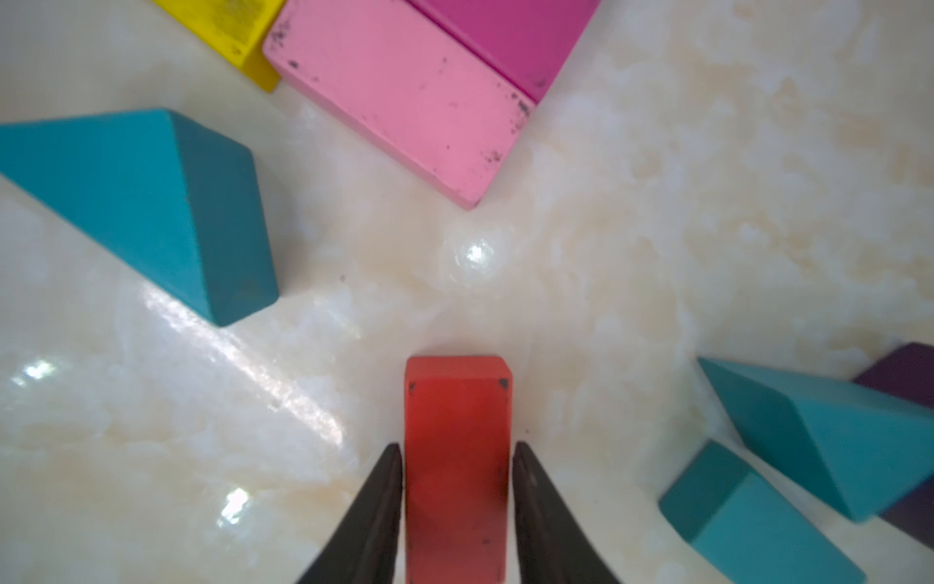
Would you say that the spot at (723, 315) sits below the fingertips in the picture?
No
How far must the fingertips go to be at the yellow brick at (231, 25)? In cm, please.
About 11.9 cm
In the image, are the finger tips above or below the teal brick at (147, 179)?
Below
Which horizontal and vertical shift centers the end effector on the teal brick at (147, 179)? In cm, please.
Left: 6.0 cm, then up: 7.6 cm
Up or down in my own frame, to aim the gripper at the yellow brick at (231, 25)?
Up
